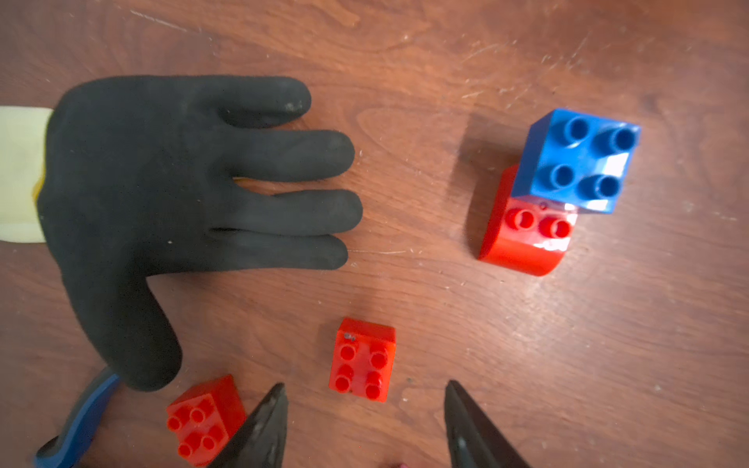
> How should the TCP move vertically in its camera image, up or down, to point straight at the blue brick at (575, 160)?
up
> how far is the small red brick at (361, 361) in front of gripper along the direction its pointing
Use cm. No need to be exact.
4
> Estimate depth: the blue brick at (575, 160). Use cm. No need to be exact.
10
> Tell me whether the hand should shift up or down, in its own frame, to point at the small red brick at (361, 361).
down
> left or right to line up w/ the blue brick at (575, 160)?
right
